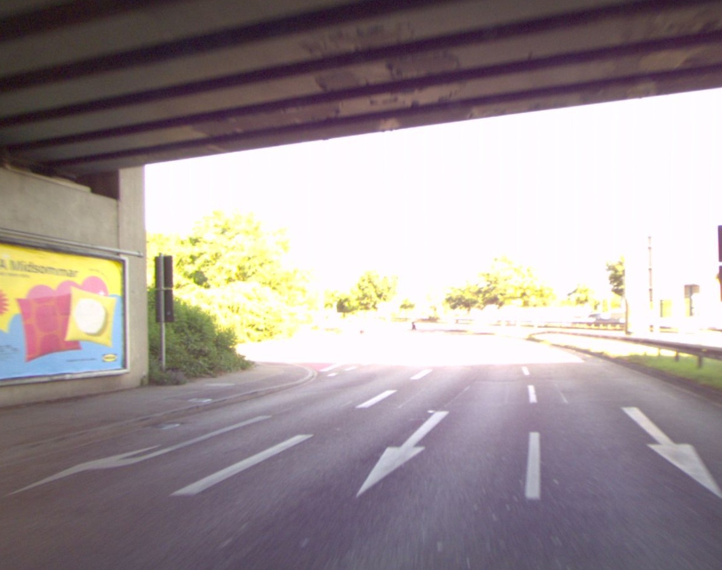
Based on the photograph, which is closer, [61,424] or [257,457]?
[257,457]

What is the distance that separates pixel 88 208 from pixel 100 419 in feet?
17.0

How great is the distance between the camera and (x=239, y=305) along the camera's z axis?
176 ft

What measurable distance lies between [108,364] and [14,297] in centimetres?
262

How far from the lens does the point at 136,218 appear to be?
15.5m

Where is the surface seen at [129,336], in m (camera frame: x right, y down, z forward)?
(-5.32, 1.33, 15.26)

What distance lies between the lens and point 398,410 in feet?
37.6

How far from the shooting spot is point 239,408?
1320 centimetres

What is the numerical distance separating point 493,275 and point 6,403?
54.7m

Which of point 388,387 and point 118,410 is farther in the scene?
point 388,387

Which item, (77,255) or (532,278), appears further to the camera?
(532,278)

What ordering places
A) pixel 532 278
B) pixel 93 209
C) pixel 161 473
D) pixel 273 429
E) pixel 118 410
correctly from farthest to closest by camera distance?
pixel 532 278 → pixel 93 209 → pixel 118 410 → pixel 273 429 → pixel 161 473

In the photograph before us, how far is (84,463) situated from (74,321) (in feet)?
18.8

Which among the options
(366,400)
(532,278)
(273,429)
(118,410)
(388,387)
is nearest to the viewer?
(273,429)

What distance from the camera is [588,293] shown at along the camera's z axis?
6504 centimetres

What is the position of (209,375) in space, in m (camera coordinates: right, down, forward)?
(-4.08, 2.67, 17.56)

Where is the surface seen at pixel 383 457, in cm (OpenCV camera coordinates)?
(36, 220, 726)

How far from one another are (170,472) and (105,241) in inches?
335

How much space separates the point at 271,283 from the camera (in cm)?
6366

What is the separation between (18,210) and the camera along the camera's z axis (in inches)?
498

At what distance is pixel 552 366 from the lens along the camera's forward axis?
19601 mm

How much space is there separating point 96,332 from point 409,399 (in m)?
6.99

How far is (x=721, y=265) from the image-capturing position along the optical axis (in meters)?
11.9
